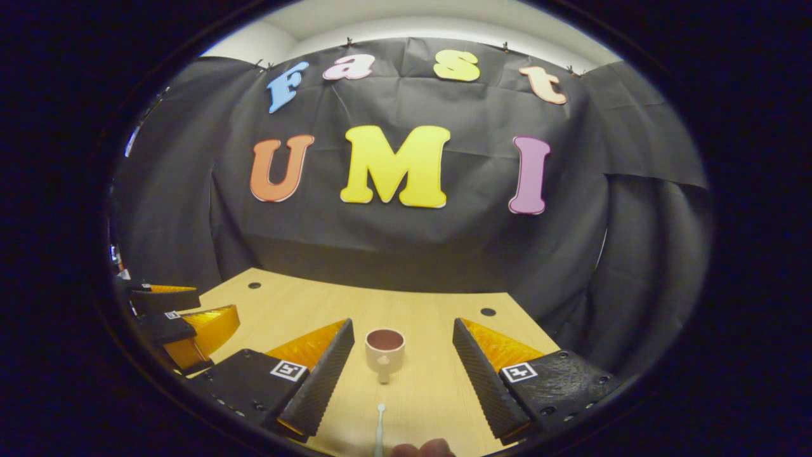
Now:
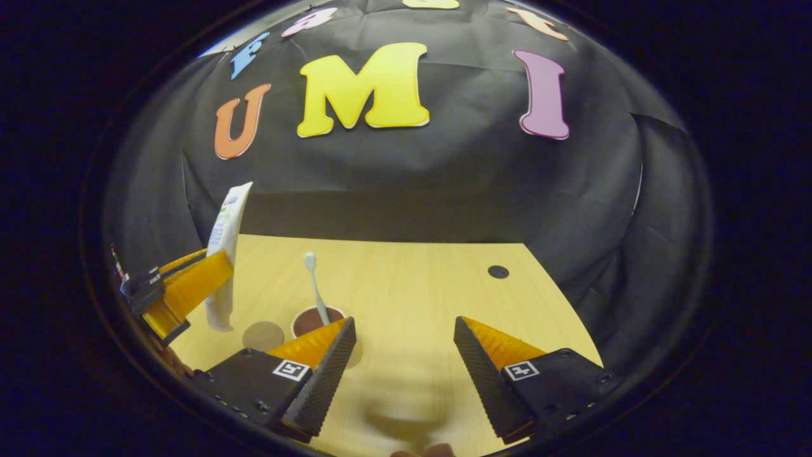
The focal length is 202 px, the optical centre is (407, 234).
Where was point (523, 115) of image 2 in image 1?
[512, 199]
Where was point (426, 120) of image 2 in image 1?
[444, 203]
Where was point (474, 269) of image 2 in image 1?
[469, 310]
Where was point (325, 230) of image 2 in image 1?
[354, 278]
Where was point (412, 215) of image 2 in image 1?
[426, 272]
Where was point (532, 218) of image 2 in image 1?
[513, 273]
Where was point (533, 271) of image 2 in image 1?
[515, 312]
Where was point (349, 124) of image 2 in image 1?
[385, 199]
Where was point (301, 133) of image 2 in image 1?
[343, 198]
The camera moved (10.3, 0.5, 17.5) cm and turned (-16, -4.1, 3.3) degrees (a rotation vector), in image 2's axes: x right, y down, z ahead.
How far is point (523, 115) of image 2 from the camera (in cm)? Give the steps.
In image 1: (512, 199)
Lens distortion: too large to triangulate
Estimated depth ≈ 33.2 cm
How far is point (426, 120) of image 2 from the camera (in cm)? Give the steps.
In image 1: (444, 203)
Lens distortion: too large to triangulate
Estimated depth ≈ 38.3 cm
